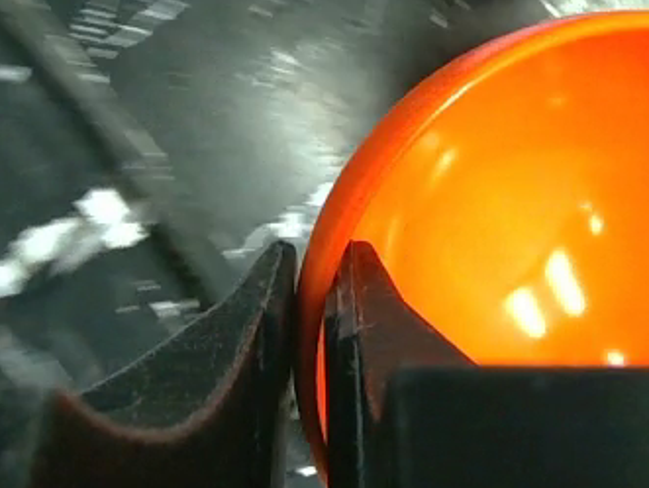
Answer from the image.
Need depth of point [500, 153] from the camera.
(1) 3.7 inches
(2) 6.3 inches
2
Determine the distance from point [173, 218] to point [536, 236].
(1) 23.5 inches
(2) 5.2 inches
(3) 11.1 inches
2
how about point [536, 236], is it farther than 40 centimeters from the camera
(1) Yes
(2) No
2
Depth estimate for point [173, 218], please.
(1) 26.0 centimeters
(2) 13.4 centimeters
1
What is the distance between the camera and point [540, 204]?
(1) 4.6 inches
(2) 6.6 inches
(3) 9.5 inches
2
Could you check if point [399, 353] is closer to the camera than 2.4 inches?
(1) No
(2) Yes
1
